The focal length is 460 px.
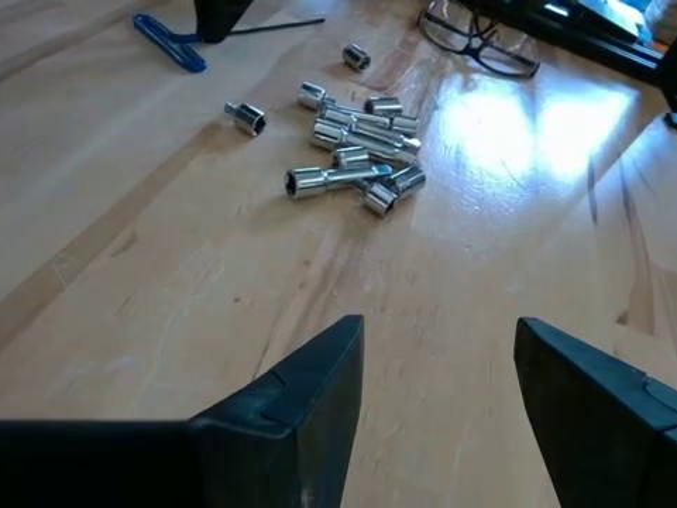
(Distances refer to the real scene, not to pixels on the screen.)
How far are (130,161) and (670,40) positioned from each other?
0.70 meters

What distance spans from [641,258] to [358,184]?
0.21 metres

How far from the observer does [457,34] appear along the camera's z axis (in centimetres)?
50.3

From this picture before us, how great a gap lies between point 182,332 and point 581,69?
57.2cm

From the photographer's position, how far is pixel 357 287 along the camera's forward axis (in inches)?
9.27

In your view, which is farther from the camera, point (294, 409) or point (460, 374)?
point (460, 374)

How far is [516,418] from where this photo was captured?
203 mm

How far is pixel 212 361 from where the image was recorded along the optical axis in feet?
0.64

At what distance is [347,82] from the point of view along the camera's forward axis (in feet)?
1.24

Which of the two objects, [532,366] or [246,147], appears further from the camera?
[246,147]

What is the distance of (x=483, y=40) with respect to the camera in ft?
1.65

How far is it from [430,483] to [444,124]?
0.915 feet

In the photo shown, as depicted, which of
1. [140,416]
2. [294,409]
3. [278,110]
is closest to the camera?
[294,409]

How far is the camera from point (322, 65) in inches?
15.27

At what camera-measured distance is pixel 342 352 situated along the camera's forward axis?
8.3cm

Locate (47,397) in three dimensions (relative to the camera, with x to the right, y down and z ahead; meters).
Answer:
(-0.103, 0.051, 0.173)

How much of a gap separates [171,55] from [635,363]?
14.39 inches

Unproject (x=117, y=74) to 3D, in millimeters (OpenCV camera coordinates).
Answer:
(-143, -118, 314)

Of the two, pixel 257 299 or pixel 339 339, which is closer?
pixel 339 339

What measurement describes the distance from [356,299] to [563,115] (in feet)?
1.12

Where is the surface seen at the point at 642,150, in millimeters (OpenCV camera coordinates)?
(305, -104, 427)

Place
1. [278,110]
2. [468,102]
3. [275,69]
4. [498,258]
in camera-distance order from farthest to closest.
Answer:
[468,102]
[275,69]
[278,110]
[498,258]

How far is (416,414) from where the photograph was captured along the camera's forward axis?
0.639ft
